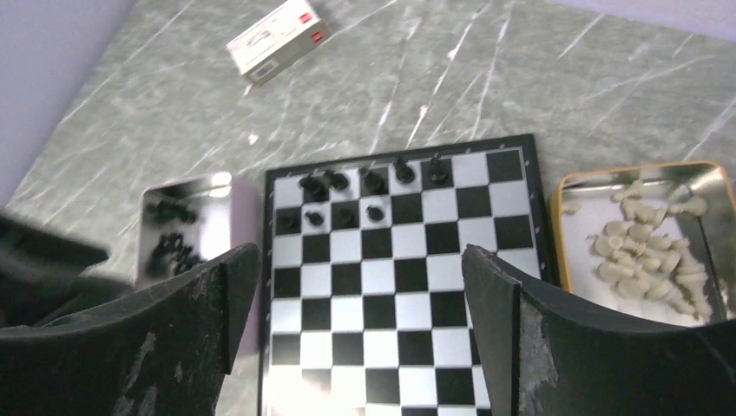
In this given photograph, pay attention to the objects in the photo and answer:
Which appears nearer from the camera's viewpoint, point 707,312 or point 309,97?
point 707,312

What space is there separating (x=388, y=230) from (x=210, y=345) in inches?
10.53

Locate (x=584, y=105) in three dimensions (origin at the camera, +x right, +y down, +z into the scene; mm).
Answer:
(205, -99, 365)

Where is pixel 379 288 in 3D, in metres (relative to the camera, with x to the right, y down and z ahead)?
(0.005, 0.077, 0.355)

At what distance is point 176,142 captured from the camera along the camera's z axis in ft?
1.594

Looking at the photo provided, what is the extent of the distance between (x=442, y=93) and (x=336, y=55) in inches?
5.59

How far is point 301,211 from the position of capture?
1.301 ft

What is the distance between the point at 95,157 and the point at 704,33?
723 millimetres

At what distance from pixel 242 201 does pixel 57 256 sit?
160 mm

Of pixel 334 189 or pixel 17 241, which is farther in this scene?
pixel 334 189

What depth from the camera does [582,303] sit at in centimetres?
8.5

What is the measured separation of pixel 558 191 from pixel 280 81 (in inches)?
13.49

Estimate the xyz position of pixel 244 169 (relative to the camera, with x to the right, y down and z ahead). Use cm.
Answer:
(-15.5, -4.4, 44.8)

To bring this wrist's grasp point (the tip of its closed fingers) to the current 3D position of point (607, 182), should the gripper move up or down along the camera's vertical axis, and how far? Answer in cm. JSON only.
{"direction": "up", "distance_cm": 4.0}

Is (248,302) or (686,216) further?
(686,216)

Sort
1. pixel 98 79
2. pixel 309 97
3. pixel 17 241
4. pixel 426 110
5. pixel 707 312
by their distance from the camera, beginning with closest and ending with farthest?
1. pixel 17 241
2. pixel 707 312
3. pixel 426 110
4. pixel 309 97
5. pixel 98 79

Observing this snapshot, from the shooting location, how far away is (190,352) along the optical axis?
0.095 metres

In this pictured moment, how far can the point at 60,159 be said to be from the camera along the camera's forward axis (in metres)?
0.535

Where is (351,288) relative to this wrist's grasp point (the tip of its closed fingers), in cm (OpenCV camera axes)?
(-1.7, 6.0, 21.3)

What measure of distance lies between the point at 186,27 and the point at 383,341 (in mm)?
508

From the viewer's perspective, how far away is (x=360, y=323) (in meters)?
0.351

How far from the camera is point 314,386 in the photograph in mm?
348

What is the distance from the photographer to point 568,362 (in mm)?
68

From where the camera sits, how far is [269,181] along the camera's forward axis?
0.416 metres

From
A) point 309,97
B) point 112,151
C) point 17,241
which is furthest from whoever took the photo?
point 112,151

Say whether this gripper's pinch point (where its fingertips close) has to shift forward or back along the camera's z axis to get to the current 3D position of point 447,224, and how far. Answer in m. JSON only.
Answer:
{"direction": "forward", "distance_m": 0.205}

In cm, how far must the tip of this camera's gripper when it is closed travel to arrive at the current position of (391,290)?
21.2
